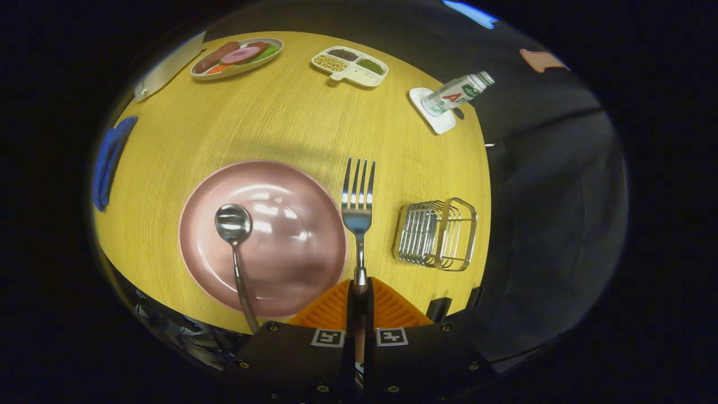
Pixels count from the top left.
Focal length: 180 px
(1) Please tell me the depth of the spot at 258,108 as seen from the camera. Answer in metres.
Solution: Roughly 0.199 m
(2) The spot at 231,255 and the spot at 413,85: which is further from the camera?
Solution: The spot at 413,85
(3) Give the pixel coordinates of a round wooden table.
Solution: 269,128
(4) Check whether the spot at 402,214 lies at a greater depth than the steel spoon. True or false?
Solution: True
